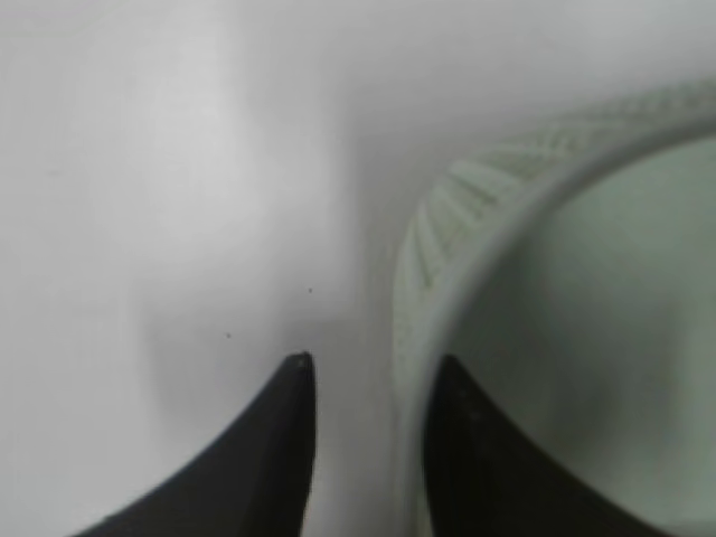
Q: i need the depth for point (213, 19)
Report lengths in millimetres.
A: 128mm.
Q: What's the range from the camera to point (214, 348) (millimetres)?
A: 149mm.
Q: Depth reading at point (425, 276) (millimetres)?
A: Approximately 147mm.
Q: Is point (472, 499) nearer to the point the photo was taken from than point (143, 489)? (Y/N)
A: Y
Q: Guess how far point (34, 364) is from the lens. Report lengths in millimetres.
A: The depth is 149mm.
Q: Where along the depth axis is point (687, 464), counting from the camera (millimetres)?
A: 156mm.
